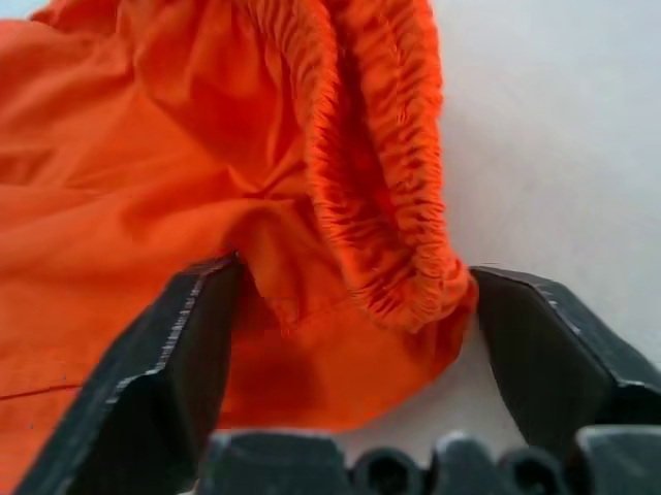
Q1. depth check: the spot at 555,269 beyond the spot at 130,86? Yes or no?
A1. No.

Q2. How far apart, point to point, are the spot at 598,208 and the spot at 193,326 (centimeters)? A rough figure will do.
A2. 10 cm.

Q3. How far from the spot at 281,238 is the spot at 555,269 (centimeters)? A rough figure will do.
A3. 7 cm.

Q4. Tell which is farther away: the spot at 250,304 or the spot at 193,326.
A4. The spot at 250,304.

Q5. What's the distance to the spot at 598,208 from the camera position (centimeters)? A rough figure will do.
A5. 10 cm.

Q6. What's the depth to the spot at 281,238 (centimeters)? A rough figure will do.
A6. 10 cm.

